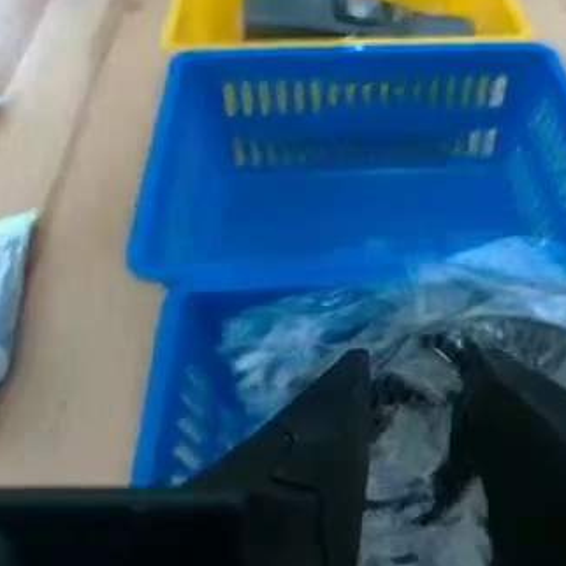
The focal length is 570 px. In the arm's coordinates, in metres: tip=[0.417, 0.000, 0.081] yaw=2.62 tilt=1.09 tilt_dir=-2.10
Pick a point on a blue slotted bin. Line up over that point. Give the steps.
Blue slotted bin: at (195, 401)
Spot straight below the gripper: (412, 412)
Offset right in the picture ≈ -0.053 m
Offset up in the picture ≈ 0.014 m
Picture right, in the arm's axes = (cos(yaw), sin(yaw)) = (cos(2.62), sin(2.62)) = (-0.867, 0.498)
Picture up, in the arm's axes = (-sin(yaw), cos(yaw)) = (-0.498, -0.867)
Move = offset right * picture right + offset up * picture up = -0.053 * (-0.867, 0.498) + 0.014 * (-0.498, -0.867) = (0.039, -0.039) m
Target = tip + move = (0.417, 0.000) + (0.039, -0.039) = (0.456, -0.039) m
Length of the move = sqrt(0.039^2 + (-0.039)^2) = 0.055 m
Lined up before moving (within 0.02 m)? 0.055 >= 0.02, so no
